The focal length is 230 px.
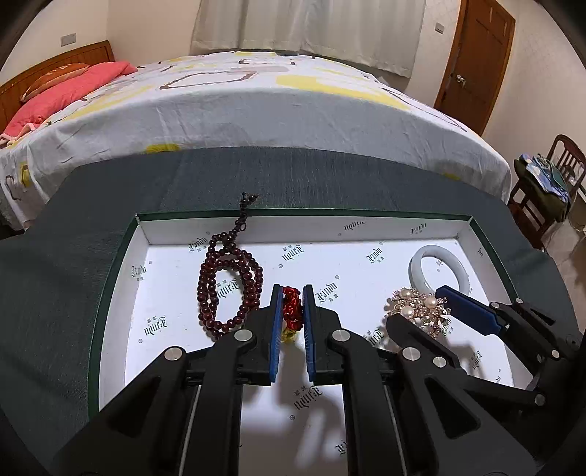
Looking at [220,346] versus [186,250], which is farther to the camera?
[186,250]

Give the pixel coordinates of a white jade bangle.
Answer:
[440,271]

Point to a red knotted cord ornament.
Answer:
[292,308]

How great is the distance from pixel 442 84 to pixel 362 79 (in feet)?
4.974

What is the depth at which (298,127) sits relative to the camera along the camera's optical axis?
0.326 meters

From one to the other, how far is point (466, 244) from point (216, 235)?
25.3 cm

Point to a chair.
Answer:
(546, 190)

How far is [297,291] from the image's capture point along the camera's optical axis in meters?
0.128

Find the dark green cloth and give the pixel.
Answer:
(293, 176)

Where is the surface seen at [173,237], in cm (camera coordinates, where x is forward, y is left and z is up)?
(16.1, 9.4, -0.1)

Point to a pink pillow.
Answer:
[70,92]

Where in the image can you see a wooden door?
[476,62]

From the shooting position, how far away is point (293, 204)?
237mm

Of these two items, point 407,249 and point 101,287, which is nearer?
point 101,287

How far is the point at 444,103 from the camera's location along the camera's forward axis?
4.713 feet

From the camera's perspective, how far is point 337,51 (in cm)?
116.2

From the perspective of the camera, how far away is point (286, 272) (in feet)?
0.543

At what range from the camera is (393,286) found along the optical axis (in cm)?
16.6

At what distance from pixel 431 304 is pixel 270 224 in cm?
12.8

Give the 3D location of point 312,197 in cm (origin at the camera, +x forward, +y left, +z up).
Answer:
(24.9, -2.2, 4.3)

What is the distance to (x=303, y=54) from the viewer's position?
3.972ft

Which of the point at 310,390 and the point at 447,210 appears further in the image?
the point at 447,210

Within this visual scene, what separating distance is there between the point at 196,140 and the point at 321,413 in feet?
1.252
